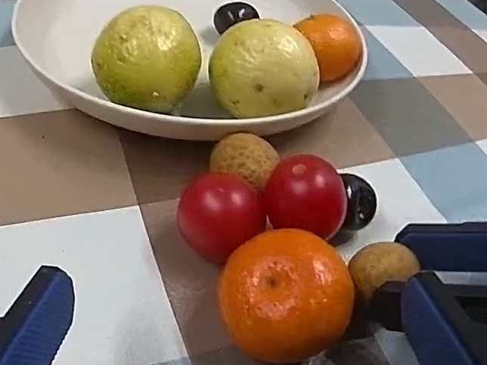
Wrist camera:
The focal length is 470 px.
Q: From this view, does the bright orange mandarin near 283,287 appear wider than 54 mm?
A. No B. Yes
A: A
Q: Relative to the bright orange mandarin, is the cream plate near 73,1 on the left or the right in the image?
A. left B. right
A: A
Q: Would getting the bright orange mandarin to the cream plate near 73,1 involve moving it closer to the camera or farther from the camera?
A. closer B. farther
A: B
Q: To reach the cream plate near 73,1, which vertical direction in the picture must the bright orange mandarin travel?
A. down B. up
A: B
